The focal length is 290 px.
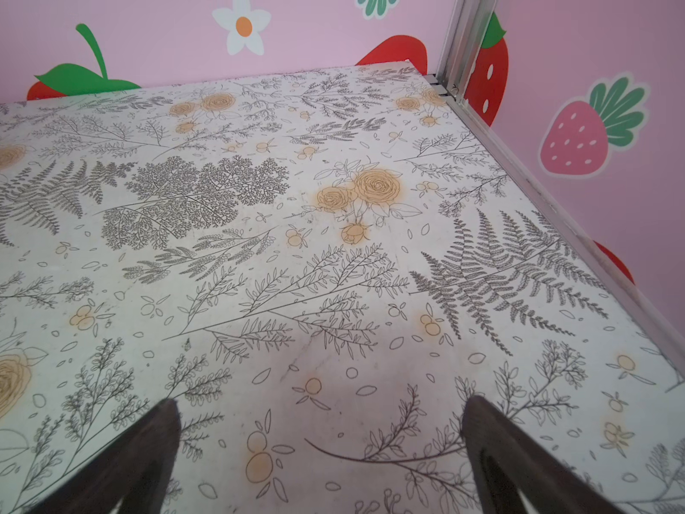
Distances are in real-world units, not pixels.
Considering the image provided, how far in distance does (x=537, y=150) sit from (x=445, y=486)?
295mm

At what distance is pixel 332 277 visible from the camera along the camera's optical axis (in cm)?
20.1

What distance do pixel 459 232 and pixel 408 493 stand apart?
0.17 m

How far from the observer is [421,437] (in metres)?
0.15

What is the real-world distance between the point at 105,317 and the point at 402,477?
194 millimetres

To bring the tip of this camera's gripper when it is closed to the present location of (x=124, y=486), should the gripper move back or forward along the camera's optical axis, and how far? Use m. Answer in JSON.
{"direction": "back", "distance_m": 0.029}

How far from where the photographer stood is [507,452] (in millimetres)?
79

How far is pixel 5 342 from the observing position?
16.0cm

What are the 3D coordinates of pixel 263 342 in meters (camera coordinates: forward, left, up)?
(0.172, 0.049, -0.048)

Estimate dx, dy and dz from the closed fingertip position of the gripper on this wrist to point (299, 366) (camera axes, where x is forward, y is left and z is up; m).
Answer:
(0.070, 0.018, -0.010)

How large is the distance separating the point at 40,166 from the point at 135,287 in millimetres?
193

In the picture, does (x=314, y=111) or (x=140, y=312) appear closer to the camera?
(x=140, y=312)

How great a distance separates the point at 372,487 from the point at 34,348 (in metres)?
0.21

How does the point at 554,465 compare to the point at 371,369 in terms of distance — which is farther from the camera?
the point at 371,369

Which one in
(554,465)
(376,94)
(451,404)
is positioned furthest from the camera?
(376,94)

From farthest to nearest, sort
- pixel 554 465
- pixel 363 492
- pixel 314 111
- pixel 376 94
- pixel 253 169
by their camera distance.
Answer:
pixel 376 94
pixel 314 111
pixel 253 169
pixel 363 492
pixel 554 465

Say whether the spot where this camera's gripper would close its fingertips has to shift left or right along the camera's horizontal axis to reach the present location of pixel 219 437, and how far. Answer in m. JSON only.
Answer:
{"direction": "left", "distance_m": 0.056}

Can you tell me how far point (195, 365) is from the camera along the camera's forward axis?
161 mm

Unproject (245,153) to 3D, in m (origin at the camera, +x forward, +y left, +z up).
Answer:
(0.277, 0.098, 0.095)

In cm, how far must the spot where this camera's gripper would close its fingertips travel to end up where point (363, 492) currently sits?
6.8

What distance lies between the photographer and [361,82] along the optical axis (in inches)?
14.63

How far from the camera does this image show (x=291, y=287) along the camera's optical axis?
7.67 inches

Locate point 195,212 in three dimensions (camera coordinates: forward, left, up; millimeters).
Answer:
(229, 123, 35)

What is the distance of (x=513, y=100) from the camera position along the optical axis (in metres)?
0.33

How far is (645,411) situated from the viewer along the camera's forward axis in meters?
0.17

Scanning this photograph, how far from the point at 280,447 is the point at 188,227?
0.16 m

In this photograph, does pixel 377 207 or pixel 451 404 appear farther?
pixel 377 207
